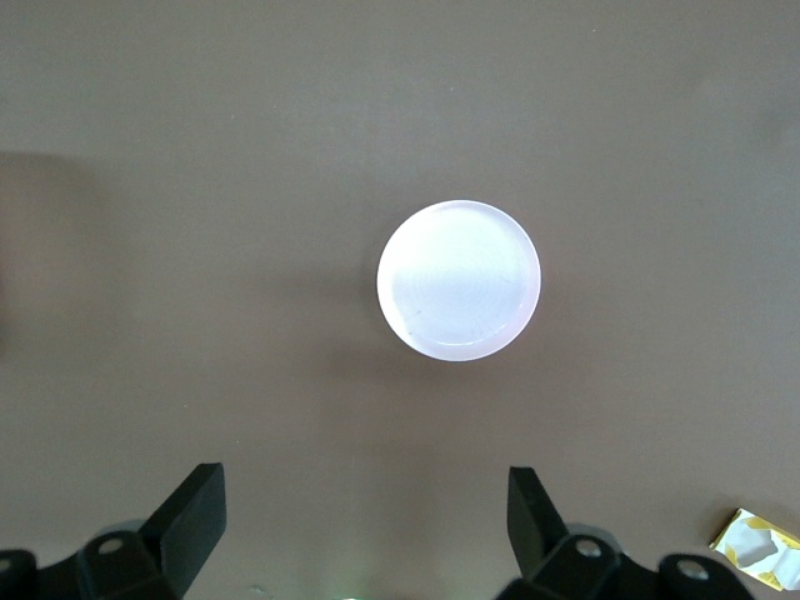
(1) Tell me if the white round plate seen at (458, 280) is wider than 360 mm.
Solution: no
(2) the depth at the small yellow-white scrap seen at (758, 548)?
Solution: approximately 618 mm
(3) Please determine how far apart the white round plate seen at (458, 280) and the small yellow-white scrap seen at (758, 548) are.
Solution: approximately 525 mm
